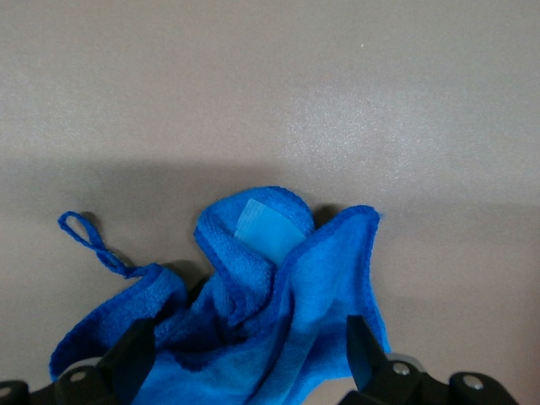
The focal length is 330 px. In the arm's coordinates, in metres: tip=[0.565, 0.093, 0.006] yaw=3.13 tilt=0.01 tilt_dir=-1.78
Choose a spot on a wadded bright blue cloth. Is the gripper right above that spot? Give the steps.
Wadded bright blue cloth: at (259, 337)
Where the gripper would land: (250, 322)
Offset right in the picture ≈ 0.005 m
Offset up in the picture ≈ 0.003 m
Picture right, in the arm's axes = (cos(yaw), sin(yaw)) = (cos(3.13), sin(3.13)) = (-1.000, 0.012)
Picture up, in the arm's axes = (-sin(yaw), cos(yaw)) = (-0.012, -1.000)
Move = offset right × picture right + offset up × picture up = 0.005 × (-1.000, 0.012) + 0.003 × (-0.012, -1.000) = (-0.005, -0.003) m
Target = tip + move = (0.565, 0.093) + (-0.005, -0.003) = (0.560, 0.090) m
Length of the move = √((-0.005)² + (-0.003)²) = 0.006 m
Lined up (within 0.02 m)? 0.006 < 0.02, so yes
